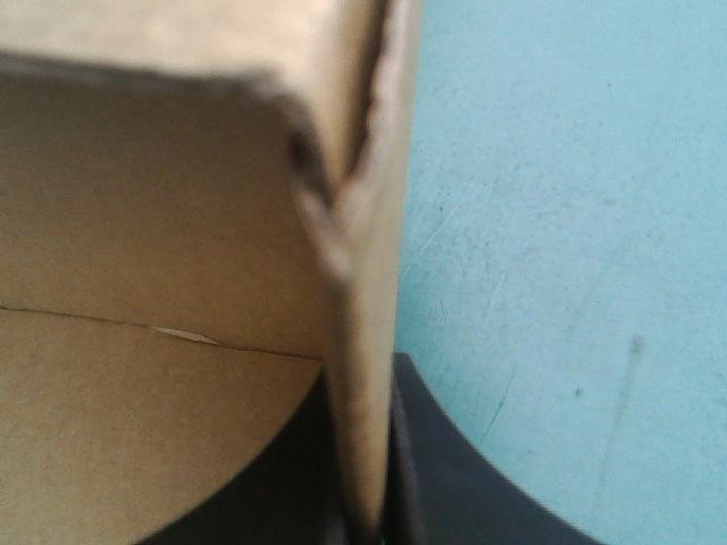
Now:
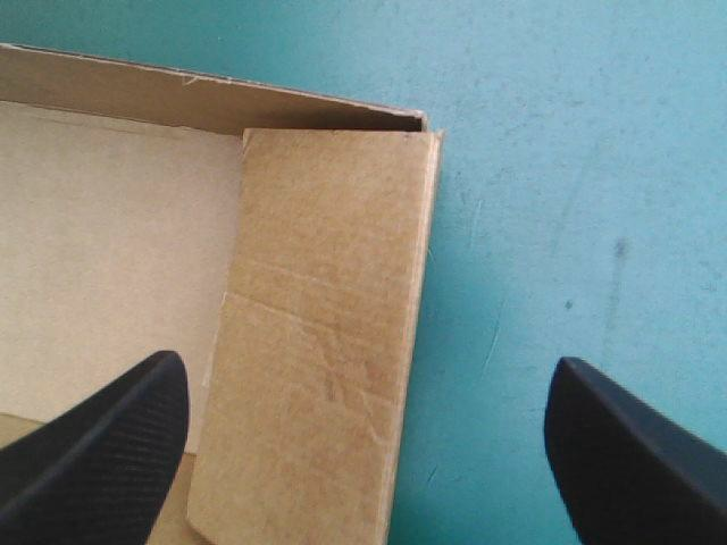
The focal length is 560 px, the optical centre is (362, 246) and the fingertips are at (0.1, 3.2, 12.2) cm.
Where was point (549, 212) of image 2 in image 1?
[569, 298]
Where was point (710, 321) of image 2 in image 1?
[719, 436]
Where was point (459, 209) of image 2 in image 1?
[482, 278]
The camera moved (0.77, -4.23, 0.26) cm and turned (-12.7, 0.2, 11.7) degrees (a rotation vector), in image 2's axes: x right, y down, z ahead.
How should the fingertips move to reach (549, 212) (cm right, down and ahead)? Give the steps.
Same point in image 1: (569, 298)
Lens distortion: small
Corrected for the turn = (569, 298) rotated by (12.7, -0.2, -11.7) degrees = (563, 131)
Disparity in y = 131 - 212 = -81 px
Pixels from centre = 131 - 246 = -115 px
Depth = (focal length · move down - pixels from centre · move ahead) / disparity = (560 · (-4.23) - (-115) · 0.26) / (-81) = (-2368.8 - (-29.9)) / (-81) = -2338.9 / (-81) = 28.9 cm
Right of the camera = (x - centre x) · depth / focal length = (549 - 362) · 28.9 / 560 = 9.7 cm
Down from the camera = (y - centre y) · depth / focal length = (212 - 246) · 28.9 / 560 = -1.8 cm
From the fingertips = (right, down, depth) - fingertips = (9.7, -1.8, 28.9) - (0.1, 3.2, 12.2) = (9.6, -5.0, 16.7) cm
If I closed now, would that point be between the fingertips? no
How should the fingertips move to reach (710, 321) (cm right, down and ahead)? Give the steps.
Same point in image 1: (719, 436)
Lens distortion: small
Corrected for the turn = (719, 436) rotated by (12.7, -0.2, -11.7) degrees = (722, 234)
Disparity in y = 234 - 321 = -87 px
Pixels from centre = 234 - 246 = -12 px
Depth = (focal length · move down - pixels from centre · move ahead) / disparity = (560 · (-4.23) - (-12) · 0.26) / (-87) = (-2368.8 - (-3.12)) / (-87) = -2365.68 / (-87) = 27.2 cm
Right of the camera ≈ 16.7 cm
Down from the camera ≈ 3.6 cm
From the fingertips = (right, down, depth) - fingertips = (16.7, 3.6, 27.2) - (0.1, 3.2, 12.2) = (16.6, 0.4, 15.0) cm
If I closed now, would that point be between the fingertips? no
